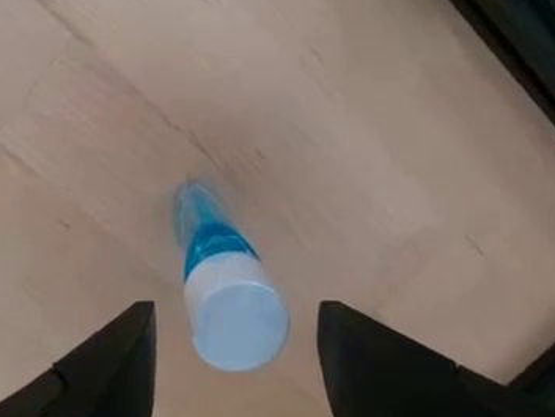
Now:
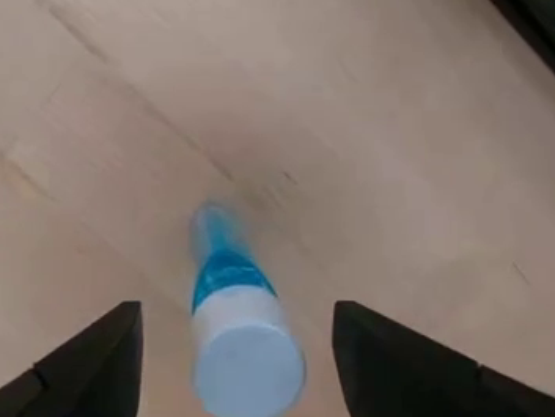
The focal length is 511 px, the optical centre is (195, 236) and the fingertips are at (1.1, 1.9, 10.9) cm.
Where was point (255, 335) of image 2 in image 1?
[243, 292]
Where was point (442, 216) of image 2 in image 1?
[403, 192]
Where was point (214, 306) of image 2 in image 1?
[205, 270]
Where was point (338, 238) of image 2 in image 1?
[310, 211]
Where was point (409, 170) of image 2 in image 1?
[373, 150]
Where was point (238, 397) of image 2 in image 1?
[229, 345]
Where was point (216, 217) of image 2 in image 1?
[200, 194]
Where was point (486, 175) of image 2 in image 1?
[442, 155]
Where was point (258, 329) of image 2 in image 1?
[246, 286]
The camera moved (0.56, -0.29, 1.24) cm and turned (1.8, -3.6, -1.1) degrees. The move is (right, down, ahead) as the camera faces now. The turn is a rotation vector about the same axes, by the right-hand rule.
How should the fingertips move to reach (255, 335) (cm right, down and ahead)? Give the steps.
Same point in image 1: (243, 292)
Lens distortion: small
Corrected for the turn = (243, 292) rotated by (-1.8, 3.6, 1.1) degrees = (275, 310)
Shift in y = 310 - 335 = -25 px
Pixels from centre = 310 - 236 = 74 px
Depth = (focal length * move down - pixels from centre * move ahead) / shift = (511 * (-0.29) - 74 * 1.24) / (-25) = (-148.19 - 91.76) / (-25) = -239.95 / (-25) = 9.6 cm
Right of the camera = (x - centre x) * depth / focal length = (255 - 195) * 9.6 / 511 = 1.1 cm
Down from the camera = (y - centre y) * depth / focal length = (335 - 236) * 9.6 / 511 = 1.9 cm
Offset = (right, down, depth) - fingertips = (1.1, 1.9, 9.6) - (1.1, 1.9, 10.9) = (0.0, 0.0, -1.3) cm
Between the fingers? yes
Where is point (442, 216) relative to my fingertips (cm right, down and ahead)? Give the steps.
Same point in image 1: (403, 192)
Lens distortion: small
Corrected for the turn = (403, 192) rotated by (-1.8, 3.6, 1.1) degrees = (442, 212)
Shift in y = 212 - 216 = -4 px, too small to triangulate
Depth: about 17.8 cm
Right of the camera = (x - centre x) * depth / focal length = (442 - 195) * 17.8 / 511 = 8.6 cm
Down from the camera = (y - centre y) * depth / focal length = (216 - 236) * 17.8 / 511 = -0.7 cm
Offset = (right, down, depth) - fingertips = (8.6, -0.7, 17.8) - (1.1, 1.9, 10.9) = (7.5, -2.6, 6.9) cm
Between the fingers? no
